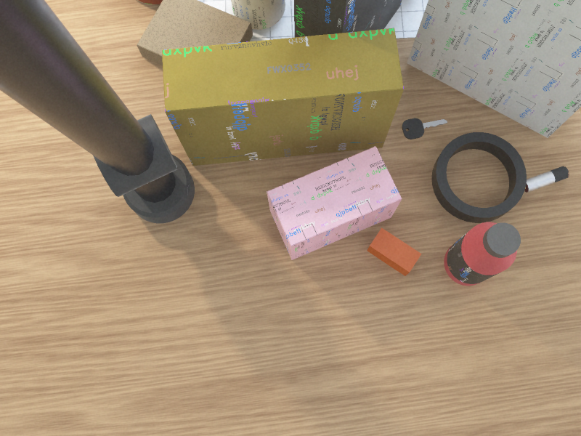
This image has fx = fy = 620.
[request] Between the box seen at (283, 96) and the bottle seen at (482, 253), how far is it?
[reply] My estimate is 233 mm.
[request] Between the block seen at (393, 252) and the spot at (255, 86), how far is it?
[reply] My estimate is 228 mm.
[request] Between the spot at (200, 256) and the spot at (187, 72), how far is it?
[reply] My estimate is 210 mm.
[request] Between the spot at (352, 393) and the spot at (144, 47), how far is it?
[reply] My estimate is 449 mm.
